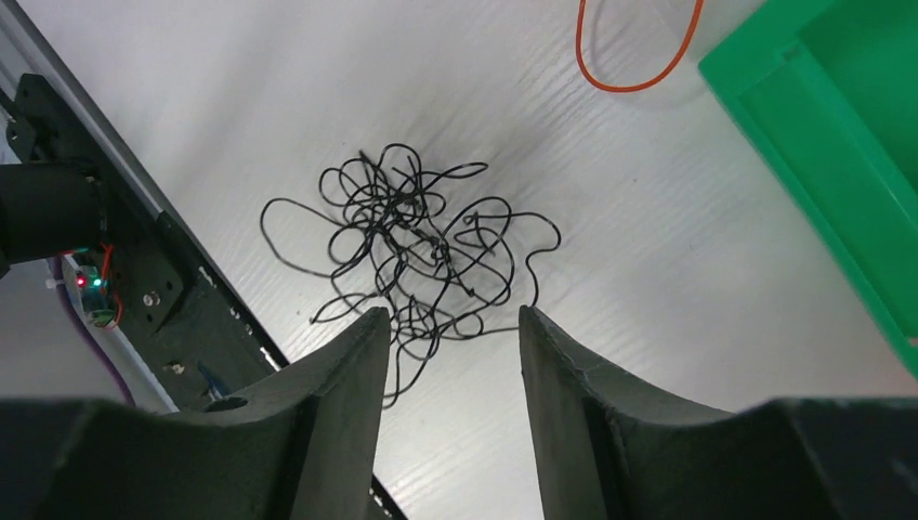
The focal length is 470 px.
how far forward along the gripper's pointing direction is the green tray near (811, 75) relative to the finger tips 33 millimetres
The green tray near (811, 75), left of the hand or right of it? right
